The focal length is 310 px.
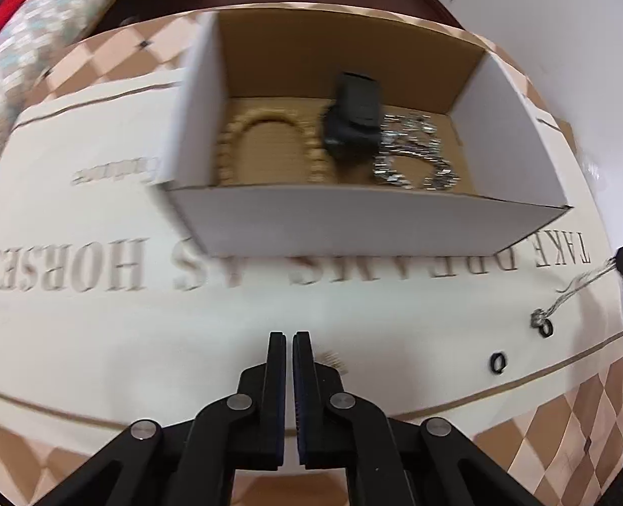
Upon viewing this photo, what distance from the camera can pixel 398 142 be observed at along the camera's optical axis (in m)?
0.190

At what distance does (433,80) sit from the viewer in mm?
179

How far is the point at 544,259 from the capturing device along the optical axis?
0.596 feet

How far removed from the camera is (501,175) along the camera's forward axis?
0.529ft

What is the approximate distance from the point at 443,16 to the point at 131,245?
163.2 centimetres

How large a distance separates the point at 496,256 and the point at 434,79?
0.126 m

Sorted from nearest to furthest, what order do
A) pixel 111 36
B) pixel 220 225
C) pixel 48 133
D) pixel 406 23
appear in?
pixel 220 225 < pixel 406 23 < pixel 48 133 < pixel 111 36

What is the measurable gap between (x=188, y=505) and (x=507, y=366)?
0.185m

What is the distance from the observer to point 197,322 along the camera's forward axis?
14.2cm

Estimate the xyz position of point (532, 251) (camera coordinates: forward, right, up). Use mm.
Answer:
(182, 160, 2)

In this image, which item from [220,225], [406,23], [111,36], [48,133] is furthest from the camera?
[111,36]

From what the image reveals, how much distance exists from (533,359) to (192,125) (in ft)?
0.773

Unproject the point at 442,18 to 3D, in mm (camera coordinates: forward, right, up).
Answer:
(1069, 657, 1125)

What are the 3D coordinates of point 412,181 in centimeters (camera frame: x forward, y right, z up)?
(18.2, 6.3, 4.4)

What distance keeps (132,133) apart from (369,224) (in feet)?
0.548

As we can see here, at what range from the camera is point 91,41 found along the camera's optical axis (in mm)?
206

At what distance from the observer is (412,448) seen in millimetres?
64

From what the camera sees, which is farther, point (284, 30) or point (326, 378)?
point (284, 30)

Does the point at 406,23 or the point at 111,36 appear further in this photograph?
the point at 111,36

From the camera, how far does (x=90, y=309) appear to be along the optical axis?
135 millimetres

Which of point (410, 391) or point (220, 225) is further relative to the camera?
point (410, 391)

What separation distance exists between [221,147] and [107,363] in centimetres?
13.6

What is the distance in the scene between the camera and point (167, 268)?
14.8 cm
